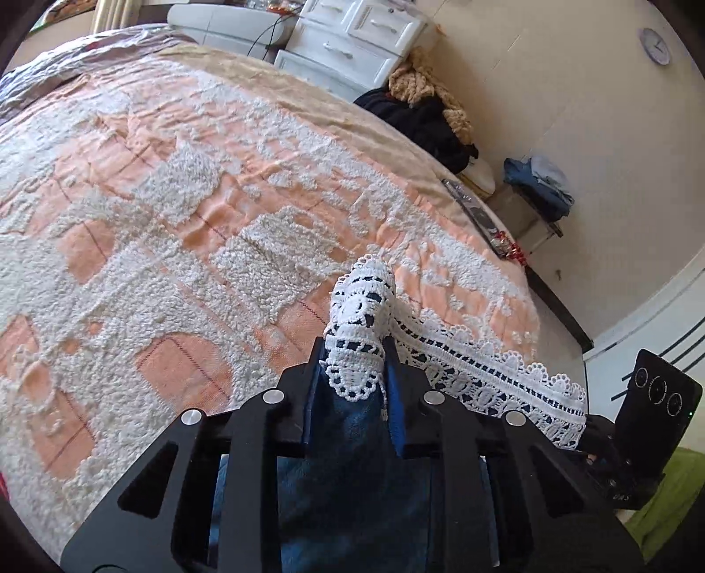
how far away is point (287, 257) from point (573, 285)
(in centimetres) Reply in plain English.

The estimated distance from point (287, 257) to point (573, 285) is 190.2 cm.

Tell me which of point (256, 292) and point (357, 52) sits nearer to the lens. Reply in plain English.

Weighing point (256, 292) against point (357, 52) for camera distance, the nearer is point (256, 292).

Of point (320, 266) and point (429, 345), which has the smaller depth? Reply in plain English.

In this photo, of point (320, 266) and point (429, 345), the one closer to the camera is point (429, 345).

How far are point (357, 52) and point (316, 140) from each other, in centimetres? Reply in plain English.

Point (357, 52) and point (316, 140) are 95.9 cm apart.

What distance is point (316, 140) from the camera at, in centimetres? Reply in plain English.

In camera coordinates, point (316, 140) has a depth of 29.4 cm.

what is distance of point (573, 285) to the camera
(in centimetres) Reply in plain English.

From the lens, point (573, 285) is about 134.8 cm away.

